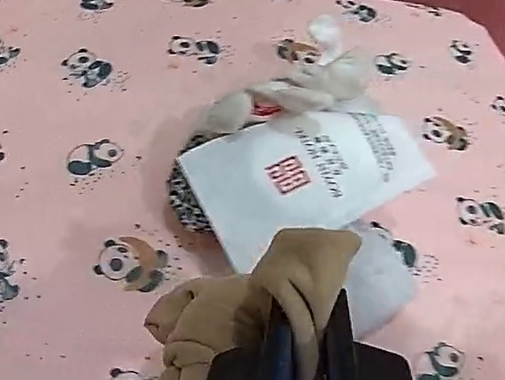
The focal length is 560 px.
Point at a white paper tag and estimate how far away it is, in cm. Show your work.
Position in the image: (300, 169)
Edge pixels: (207, 216), (404, 122)
Span in pixels = √((404 - 207)² + (216 - 122)²) = 218 px
Physical span ≈ 10.6 cm
Depth = focal length · physical span / span in pixels = 560 · 10.6 / 218 = 27.2 cm
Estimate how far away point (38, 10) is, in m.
0.351
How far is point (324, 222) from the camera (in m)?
0.247
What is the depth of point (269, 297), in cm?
10.6
